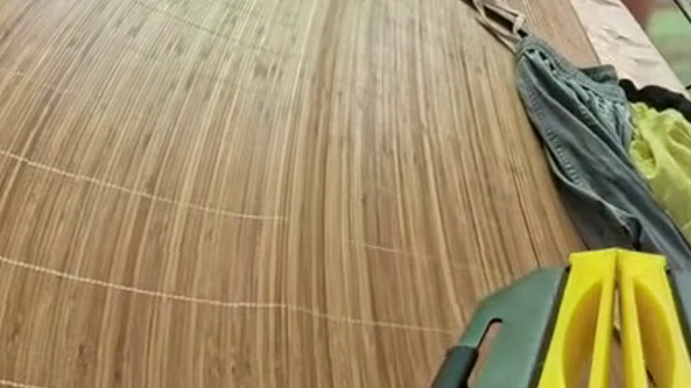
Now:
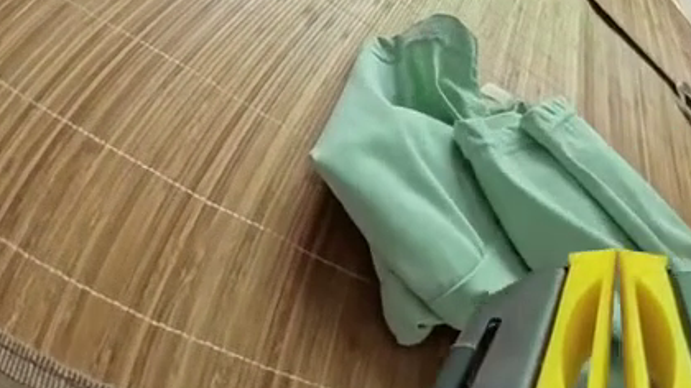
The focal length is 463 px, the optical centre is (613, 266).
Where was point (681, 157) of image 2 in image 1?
[478, 71]
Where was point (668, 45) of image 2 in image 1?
out of view
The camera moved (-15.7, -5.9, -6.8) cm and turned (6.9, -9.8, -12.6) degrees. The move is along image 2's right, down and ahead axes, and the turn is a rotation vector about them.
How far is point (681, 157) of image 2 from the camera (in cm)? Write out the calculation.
In image 1: (478, 71)
Lens distortion: too large to triangulate
Depth by eye ≈ 81.7 cm
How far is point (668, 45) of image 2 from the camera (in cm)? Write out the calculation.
In image 1: out of view, so can't triangulate
Depth by eye ≈ 109.1 cm
